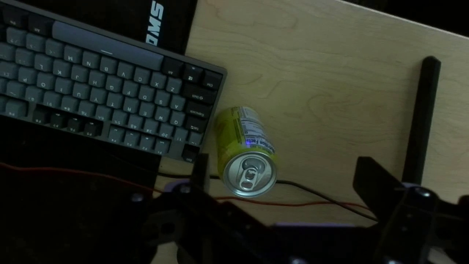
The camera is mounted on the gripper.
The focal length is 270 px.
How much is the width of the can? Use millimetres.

62 mm

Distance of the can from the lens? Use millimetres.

269 mm

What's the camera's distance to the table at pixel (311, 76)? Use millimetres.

361 mm

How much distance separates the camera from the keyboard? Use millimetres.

320 mm

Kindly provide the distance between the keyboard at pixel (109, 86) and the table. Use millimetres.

256 mm

